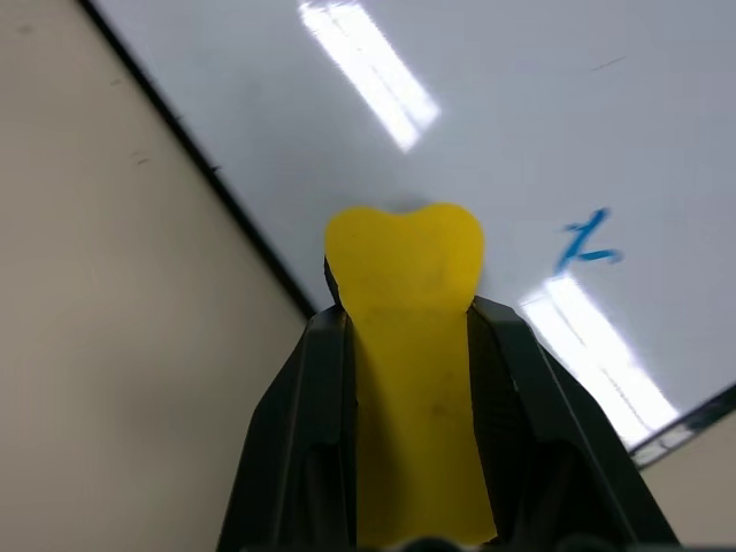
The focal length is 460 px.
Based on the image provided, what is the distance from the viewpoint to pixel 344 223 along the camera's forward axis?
0.313ft

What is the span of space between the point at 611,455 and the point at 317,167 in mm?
98

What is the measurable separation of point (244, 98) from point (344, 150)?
33mm

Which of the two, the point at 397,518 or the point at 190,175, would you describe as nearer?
the point at 397,518

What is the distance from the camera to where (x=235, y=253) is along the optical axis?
5.10 inches

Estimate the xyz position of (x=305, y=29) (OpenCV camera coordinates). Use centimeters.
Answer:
(-1.6, -7.0, 12.9)

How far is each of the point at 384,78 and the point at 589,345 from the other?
9.3 cm

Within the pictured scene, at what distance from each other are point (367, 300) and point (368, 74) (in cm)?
7.3

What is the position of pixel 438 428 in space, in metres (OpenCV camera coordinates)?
(0.015, 0.029, 0.086)

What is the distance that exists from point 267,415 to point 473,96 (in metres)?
0.103

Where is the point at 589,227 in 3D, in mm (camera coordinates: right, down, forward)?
(62, -13, 124)

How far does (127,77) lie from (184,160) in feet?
0.101

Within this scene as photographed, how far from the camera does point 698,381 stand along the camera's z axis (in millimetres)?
119

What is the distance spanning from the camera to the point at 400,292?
9.1 centimetres

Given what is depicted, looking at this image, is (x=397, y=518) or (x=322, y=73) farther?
(x=322, y=73)

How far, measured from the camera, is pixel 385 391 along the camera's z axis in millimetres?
87

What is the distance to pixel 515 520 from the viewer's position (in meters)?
0.067

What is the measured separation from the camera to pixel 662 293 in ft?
0.398

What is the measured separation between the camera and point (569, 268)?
124 mm

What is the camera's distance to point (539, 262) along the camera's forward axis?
124mm
